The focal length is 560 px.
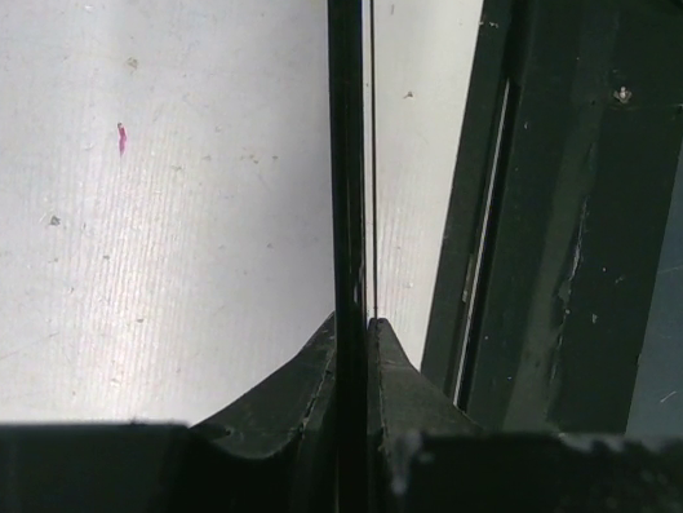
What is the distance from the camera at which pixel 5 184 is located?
0.302 meters

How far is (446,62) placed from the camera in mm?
343

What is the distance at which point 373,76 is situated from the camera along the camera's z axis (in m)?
0.335

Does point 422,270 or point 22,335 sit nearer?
point 22,335

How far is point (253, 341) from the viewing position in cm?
33.9

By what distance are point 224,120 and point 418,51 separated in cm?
12.4

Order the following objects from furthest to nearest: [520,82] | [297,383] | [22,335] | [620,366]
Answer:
1. [620,366]
2. [520,82]
3. [22,335]
4. [297,383]

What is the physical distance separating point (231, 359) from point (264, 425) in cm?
26.8

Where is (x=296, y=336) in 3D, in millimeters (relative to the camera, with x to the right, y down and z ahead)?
(-27, 49, 344)

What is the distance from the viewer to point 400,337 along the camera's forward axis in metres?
0.359

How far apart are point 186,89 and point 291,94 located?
0.188 ft

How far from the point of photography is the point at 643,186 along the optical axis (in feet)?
1.247

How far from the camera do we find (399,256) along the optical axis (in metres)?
0.352

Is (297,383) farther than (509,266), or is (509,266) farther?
(509,266)

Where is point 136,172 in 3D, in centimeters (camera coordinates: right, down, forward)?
(-11.2, -4.6, 31.4)

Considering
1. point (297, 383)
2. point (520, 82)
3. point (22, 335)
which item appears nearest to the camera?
point (297, 383)

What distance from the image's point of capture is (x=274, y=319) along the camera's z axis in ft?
1.116

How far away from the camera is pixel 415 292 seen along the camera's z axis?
1.173ft

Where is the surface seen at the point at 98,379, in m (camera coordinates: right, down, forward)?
(-0.136, 0.069, 0.324)

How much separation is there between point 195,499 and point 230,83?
308mm

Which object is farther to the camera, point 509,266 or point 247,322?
point 509,266

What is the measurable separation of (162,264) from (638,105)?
328 millimetres

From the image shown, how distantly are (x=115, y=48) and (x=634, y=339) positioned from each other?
38.6 centimetres
